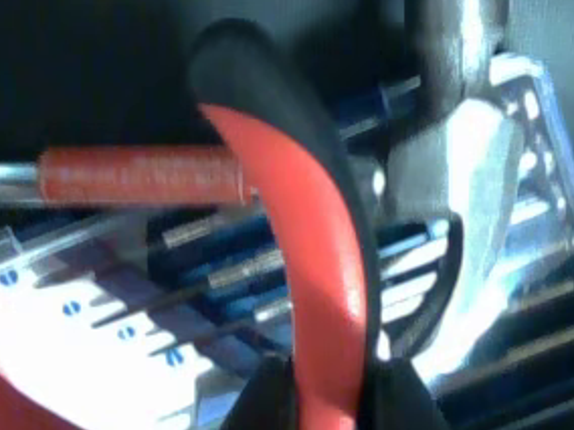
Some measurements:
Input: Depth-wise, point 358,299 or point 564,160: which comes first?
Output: Point 358,299
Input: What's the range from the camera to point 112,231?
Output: About 0.128 metres
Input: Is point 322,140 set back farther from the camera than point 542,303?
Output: Nope
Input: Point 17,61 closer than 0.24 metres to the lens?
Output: Yep
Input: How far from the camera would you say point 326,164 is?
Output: About 0.074 metres
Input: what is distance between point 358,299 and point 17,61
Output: About 0.087 metres
